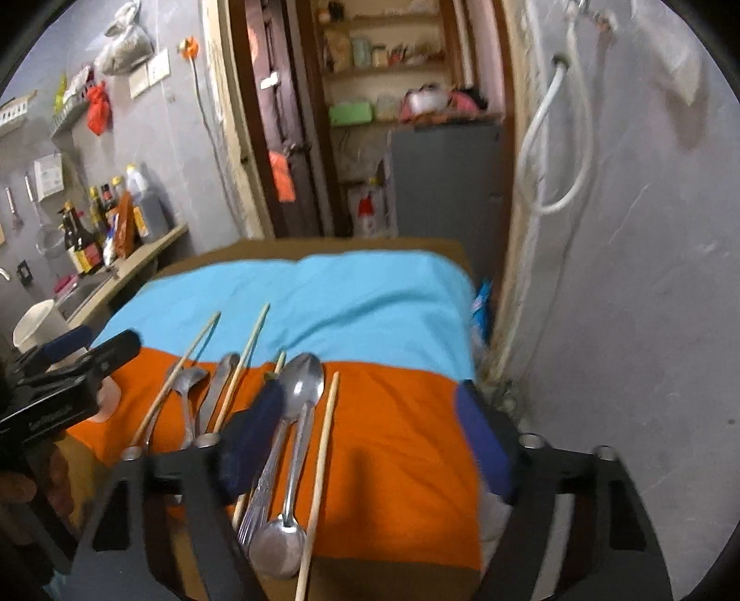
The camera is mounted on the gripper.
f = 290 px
Compute the depth of pixel x=295, y=511 in camera coordinates.
142 millimeters
Figure out whether pixel x=173, y=343 or pixel x=322, y=242 is nearer the camera.
Pixel x=173, y=343
Which lies at a shorter distance from the camera: pixel x=500, y=253 or pixel x=138, y=352?
Pixel x=138, y=352
